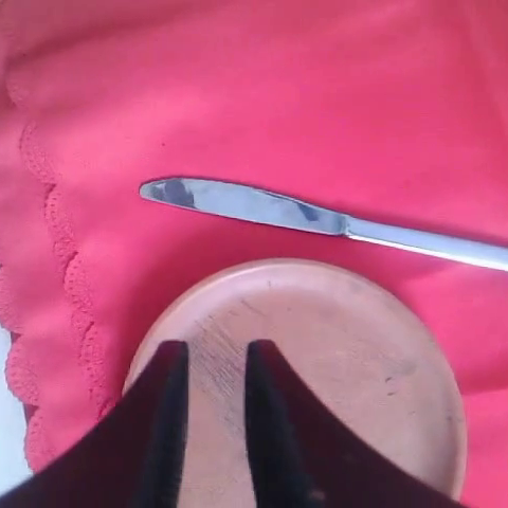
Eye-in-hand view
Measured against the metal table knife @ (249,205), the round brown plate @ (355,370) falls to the right in the image.
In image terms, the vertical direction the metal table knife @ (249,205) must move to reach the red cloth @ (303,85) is up.
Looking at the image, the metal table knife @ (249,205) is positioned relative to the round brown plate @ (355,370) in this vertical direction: up.
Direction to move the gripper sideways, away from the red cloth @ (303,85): left.
